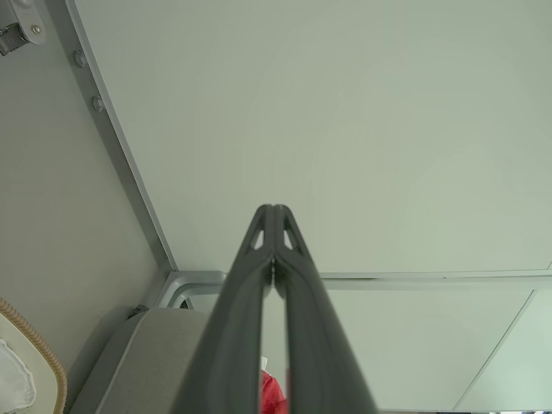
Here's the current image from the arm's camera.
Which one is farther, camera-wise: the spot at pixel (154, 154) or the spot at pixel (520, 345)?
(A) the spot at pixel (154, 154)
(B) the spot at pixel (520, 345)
B
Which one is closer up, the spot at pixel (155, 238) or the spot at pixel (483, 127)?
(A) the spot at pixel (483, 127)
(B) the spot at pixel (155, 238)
A
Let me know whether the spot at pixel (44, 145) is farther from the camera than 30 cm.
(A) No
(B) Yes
B
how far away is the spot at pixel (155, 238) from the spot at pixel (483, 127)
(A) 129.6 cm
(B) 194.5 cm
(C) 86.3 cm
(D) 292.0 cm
C
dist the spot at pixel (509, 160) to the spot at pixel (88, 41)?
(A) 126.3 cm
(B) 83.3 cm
B
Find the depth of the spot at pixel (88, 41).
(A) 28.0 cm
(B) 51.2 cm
B
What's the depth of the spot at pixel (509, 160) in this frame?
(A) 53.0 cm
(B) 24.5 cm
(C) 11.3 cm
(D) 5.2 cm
A
